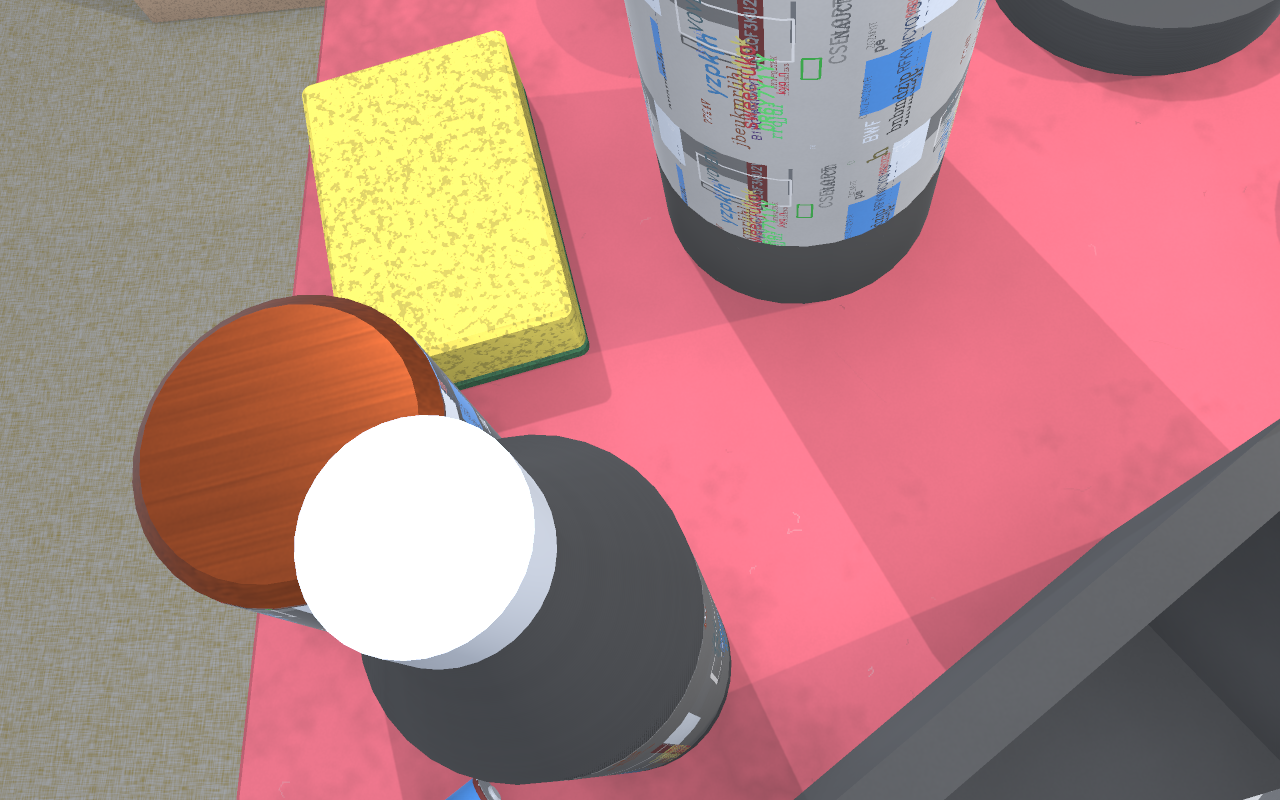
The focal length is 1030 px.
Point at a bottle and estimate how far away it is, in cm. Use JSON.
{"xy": [476, 570], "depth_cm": 12.2}
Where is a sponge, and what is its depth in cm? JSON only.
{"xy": [446, 209], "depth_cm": 32.0}
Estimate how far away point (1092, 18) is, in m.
0.325
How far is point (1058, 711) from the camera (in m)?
0.280
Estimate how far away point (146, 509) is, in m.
0.203
